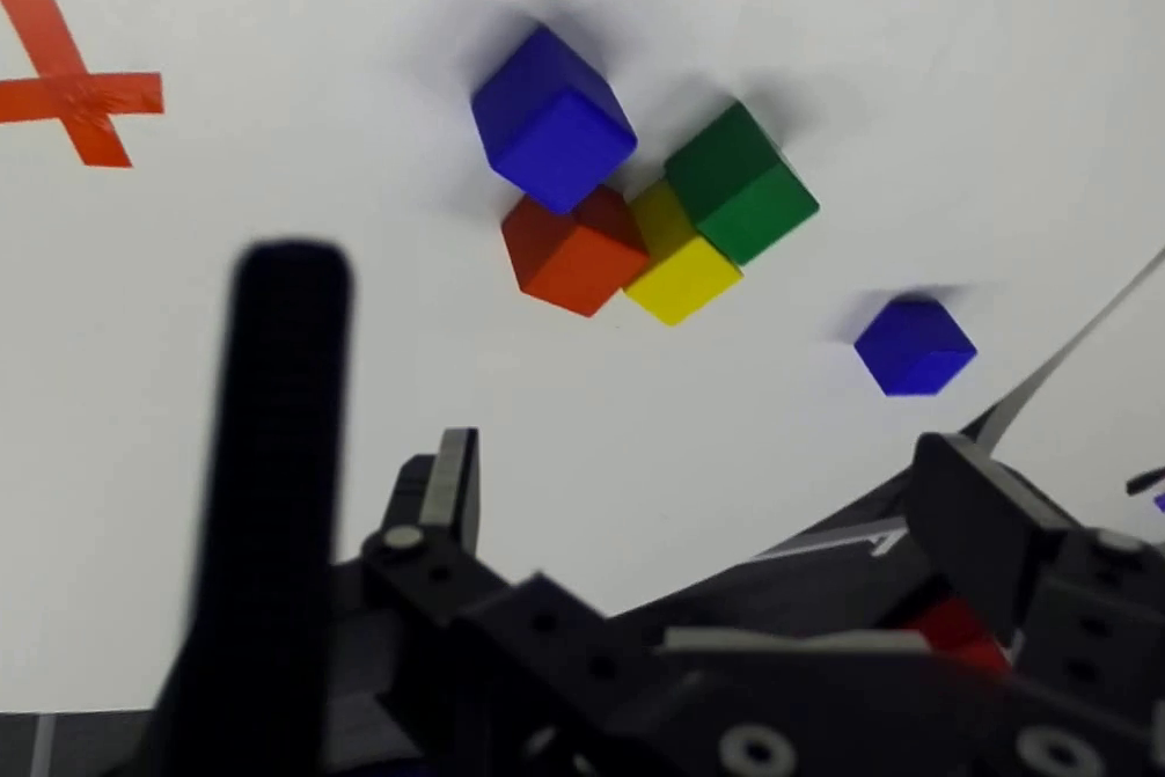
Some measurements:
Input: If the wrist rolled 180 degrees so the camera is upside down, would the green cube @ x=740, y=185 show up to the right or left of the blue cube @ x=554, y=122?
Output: left
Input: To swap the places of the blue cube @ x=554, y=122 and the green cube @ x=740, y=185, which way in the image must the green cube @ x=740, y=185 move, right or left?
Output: left
